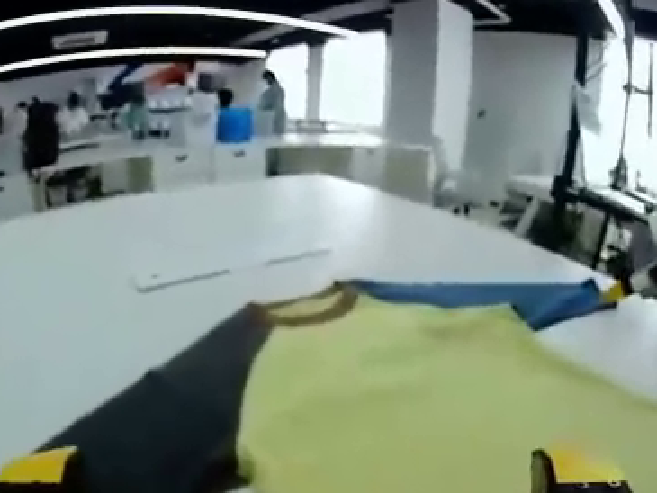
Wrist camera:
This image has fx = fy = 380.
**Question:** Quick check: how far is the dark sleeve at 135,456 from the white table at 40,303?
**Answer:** 0.31 m

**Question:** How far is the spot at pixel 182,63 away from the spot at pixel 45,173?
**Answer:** 4.54 m

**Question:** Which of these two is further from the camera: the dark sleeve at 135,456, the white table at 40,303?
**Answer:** The white table

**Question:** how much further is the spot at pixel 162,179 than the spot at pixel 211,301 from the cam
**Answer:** 1.76 m

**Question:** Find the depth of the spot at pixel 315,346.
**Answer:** 0.35 m

